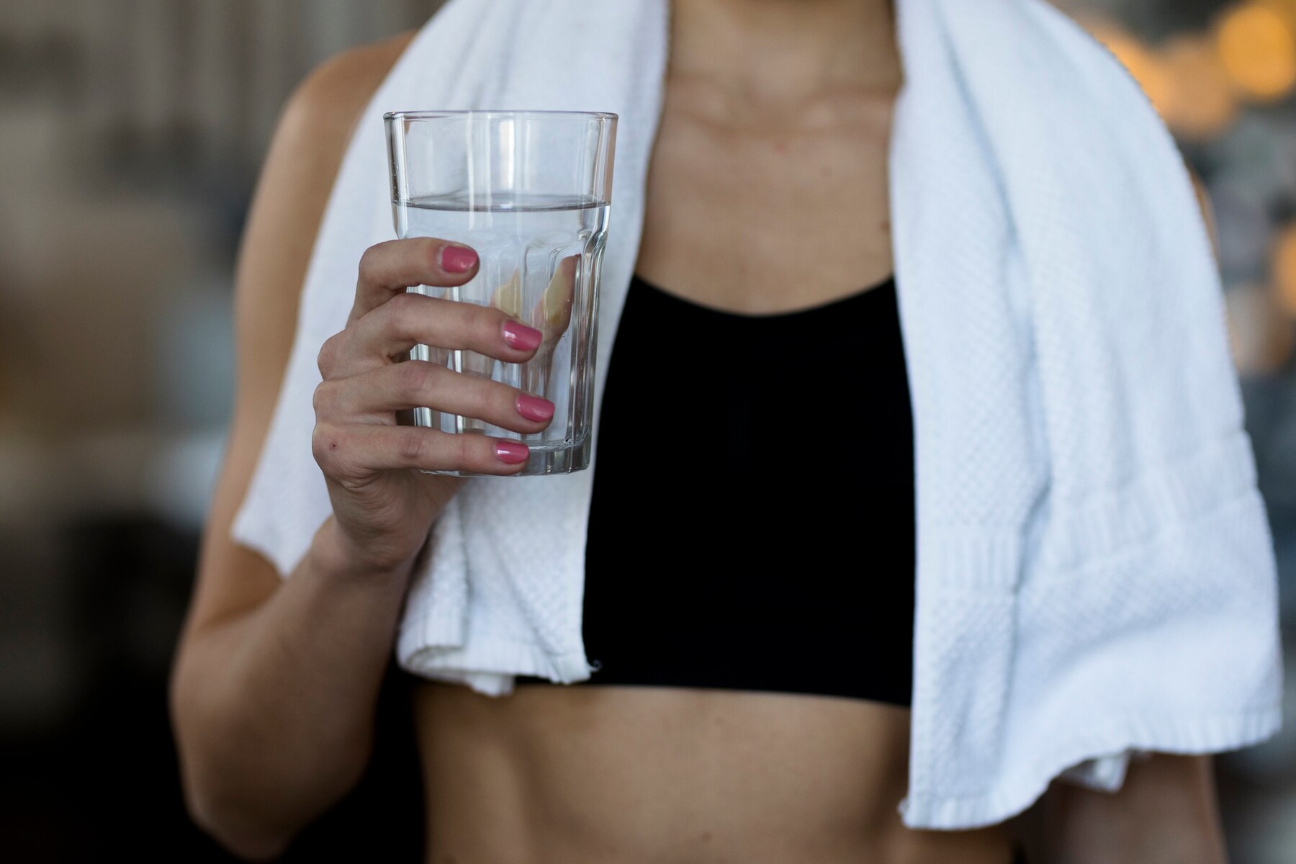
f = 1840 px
estimated width of the clear glass tumbler (centimetres): 7.6
more distant of the clear glass tumbler / the black sports bra: black sports bra
Distance (the black sports bra located at (753,502), the clear glass tumbler located at (516,248)) (centimetres): 22.0
the clear glass tumbler longest dimension (centimetres): 13.7
